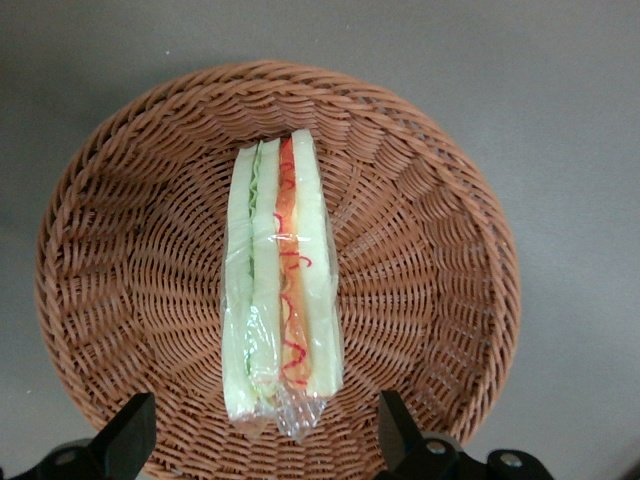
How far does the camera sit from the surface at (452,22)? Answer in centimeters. 23.8 centimeters
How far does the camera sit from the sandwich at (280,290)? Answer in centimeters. 17.0 centimeters
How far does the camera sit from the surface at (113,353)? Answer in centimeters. 27.0 centimeters
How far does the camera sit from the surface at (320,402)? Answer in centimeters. 15.9 centimeters
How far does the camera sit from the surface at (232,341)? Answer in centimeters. 16.4 centimeters
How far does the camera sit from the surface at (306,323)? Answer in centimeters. 16.6 centimeters
